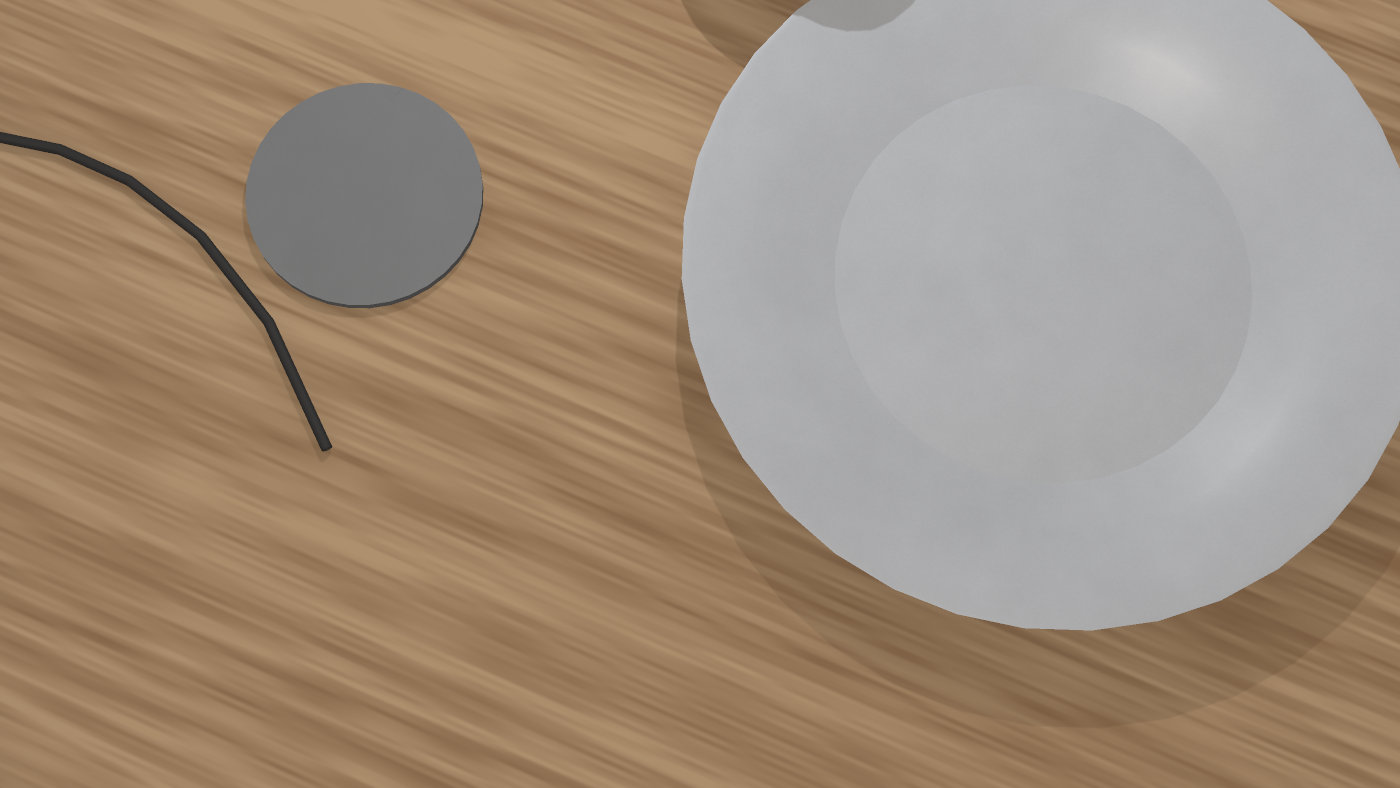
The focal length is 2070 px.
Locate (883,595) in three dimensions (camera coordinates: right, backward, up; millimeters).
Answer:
(65, -738, -72)

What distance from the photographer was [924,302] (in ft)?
2.50

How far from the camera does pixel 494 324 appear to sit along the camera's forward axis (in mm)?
762

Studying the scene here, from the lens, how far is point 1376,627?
737 mm

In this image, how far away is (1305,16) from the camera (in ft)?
2.62

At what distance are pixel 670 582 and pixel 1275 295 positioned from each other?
0.25 metres

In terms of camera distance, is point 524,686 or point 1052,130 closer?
point 524,686

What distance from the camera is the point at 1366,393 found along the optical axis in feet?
2.42

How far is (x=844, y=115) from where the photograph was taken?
2.544 ft

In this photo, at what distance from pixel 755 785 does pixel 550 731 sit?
74mm

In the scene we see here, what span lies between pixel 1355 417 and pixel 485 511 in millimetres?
312

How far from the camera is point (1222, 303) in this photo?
2.506ft

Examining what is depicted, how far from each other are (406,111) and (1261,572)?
1.159ft

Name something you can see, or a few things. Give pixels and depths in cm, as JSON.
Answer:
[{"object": "coaster", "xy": [364, 195], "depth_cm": 77.1}]

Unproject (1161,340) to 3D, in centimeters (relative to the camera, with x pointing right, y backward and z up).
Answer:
(16.9, -76.0, 2.0)

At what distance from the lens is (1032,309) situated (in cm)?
76.2
